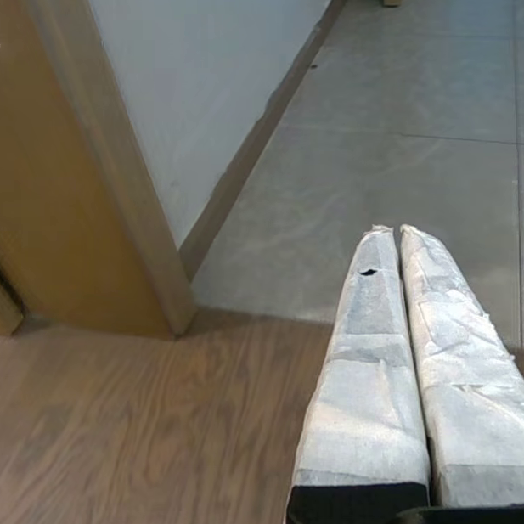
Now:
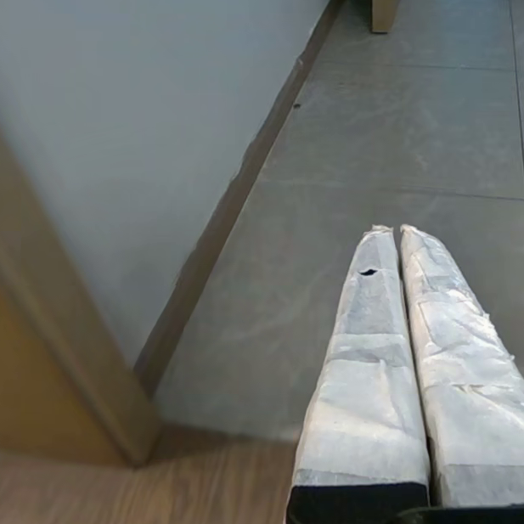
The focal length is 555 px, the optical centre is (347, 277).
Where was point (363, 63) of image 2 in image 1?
[374, 31]
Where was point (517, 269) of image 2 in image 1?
[505, 197]
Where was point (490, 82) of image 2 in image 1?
[490, 48]
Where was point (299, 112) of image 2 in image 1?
[315, 72]
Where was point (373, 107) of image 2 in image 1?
[382, 68]
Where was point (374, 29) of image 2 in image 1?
[386, 2]
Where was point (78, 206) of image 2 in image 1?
[137, 110]
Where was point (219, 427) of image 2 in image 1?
[245, 311]
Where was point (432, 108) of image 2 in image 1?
[436, 69]
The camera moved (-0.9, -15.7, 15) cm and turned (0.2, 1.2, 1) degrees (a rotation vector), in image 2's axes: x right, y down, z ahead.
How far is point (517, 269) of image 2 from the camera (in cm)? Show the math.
In image 1: (505, 197)
Lens distortion: small
Corrected for the turn = (505, 197) rotated by (-0.2, -1.2, -1) degrees = (491, 197)
Shift in y = 197 − 269 = -72 px
Pixels from centre = 197 − 277 = -80 px
Depth = (focal length × move down − pixels from centre × move ahead) / shift = (555 × (-15.7) − (-80) × 15) / (-72) = (-8713.5 − (-1200)) / (-72) = -7513.5 / (-72) = 104.4 cm
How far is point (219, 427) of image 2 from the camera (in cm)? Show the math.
In image 1: (245, 311)
Lens distortion: small
Corrected for the turn = (245, 311) rotated by (-0.2, -1.2, -1) degrees = (234, 315)
Shift in y = 315 − 427 = -112 px
Pixels from centre = 315 − 277 = 38 px
Depth = (focal length × move down − pixels from centre × move ahead) / shift = (555 × (-15.7) − 38 × 15) / (-112) = (-8713.5 − 570) / (-112) = -9283.5 / (-112) = 82.9 cm
